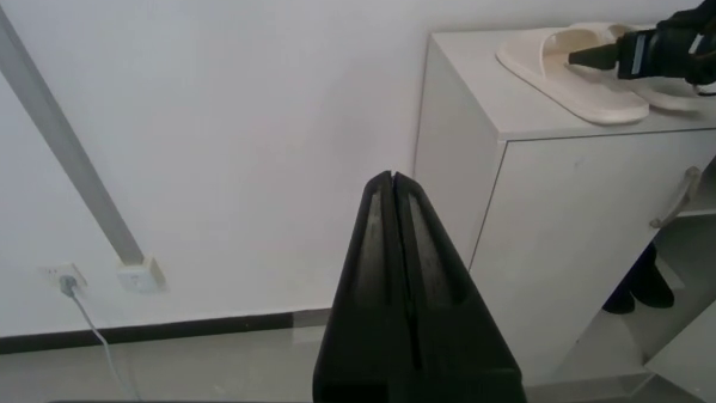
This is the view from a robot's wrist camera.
- the spot at x=147, y=35 distance from the spot at x=43, y=40 (millimeters): 133
- est. distance the spot at x=133, y=227 to the spot at x=285, y=139 (millimeters): 365
- the spot at x=448, y=212 camera distance (millimeters): 540
- the spot at x=43, y=40 depth value (millimeters): 510
- point-to-point distance the spot at x=448, y=212–the spot at x=317, y=231 (millimeters): 351
- the spot at x=348, y=59 compared to the spot at x=133, y=227, nearer: spot at x=348, y=59
